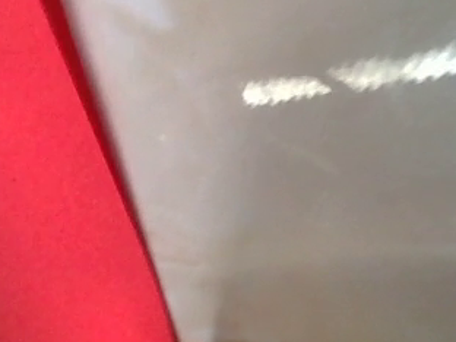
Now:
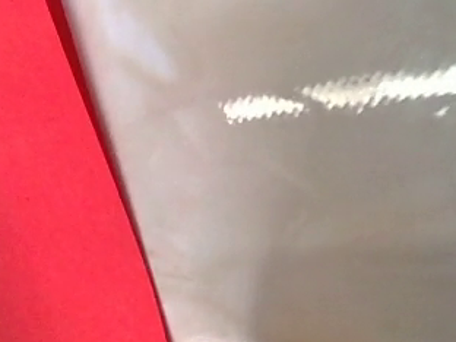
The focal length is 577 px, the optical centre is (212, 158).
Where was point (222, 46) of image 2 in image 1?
out of view
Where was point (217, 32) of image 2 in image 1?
out of view
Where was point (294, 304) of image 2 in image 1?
[317, 291]
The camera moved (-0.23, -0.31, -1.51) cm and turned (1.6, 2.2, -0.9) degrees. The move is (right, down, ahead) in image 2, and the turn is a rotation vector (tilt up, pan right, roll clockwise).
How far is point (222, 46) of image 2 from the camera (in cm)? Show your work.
Match in image 1: out of view, so can't triangulate
Depth by eye ≈ 9.2 cm
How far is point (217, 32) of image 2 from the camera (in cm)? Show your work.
Match in image 1: out of view, so can't triangulate
Depth by eye ≈ 9.2 cm
